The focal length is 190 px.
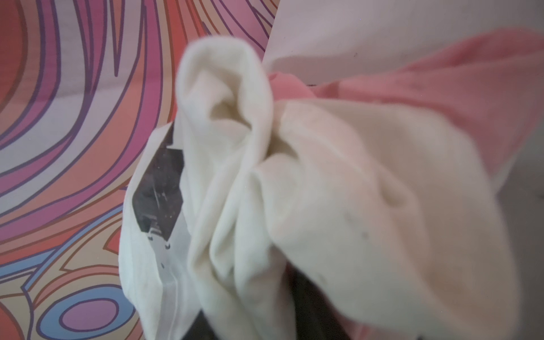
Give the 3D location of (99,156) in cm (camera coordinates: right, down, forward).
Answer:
(-22.5, -1.6, 26.3)

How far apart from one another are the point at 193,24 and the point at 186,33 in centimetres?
1.6

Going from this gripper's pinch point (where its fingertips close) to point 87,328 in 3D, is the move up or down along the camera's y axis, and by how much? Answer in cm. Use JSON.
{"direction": "down", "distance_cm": 20.2}

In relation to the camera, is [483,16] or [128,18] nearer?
[483,16]

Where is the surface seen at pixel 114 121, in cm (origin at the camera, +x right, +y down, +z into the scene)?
(-20.3, -6.1, 26.1)

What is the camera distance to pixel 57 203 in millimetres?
257

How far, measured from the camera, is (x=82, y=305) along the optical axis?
1.010 feet

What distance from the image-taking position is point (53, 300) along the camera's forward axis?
0.947ft

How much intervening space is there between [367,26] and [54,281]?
0.49 m

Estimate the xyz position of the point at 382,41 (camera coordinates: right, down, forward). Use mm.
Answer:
(89, -87, 140)

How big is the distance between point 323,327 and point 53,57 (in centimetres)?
34.4

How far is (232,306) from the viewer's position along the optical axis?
0.07 meters

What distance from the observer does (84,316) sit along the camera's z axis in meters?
0.31

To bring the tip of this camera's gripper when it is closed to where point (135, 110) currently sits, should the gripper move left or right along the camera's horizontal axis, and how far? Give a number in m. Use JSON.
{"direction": "left", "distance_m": 0.179}

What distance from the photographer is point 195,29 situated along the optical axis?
281mm

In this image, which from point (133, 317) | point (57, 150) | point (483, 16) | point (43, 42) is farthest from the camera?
point (133, 317)

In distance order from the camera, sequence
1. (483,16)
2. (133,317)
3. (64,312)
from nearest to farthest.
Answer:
(483,16) < (64,312) < (133,317)

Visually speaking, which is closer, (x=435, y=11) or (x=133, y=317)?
(x=435, y=11)

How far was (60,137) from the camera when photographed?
239 mm

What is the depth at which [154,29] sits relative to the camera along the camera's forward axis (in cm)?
25.5

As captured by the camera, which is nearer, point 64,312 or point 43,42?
point 43,42

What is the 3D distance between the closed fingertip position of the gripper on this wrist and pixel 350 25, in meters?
0.20

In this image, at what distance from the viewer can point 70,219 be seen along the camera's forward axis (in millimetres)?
270

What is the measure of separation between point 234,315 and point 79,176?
308 mm

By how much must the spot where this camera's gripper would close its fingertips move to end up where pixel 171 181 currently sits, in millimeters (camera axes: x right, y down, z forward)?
(-63, -42, 40)

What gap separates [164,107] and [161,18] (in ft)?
0.35

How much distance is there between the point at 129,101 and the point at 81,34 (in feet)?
0.26
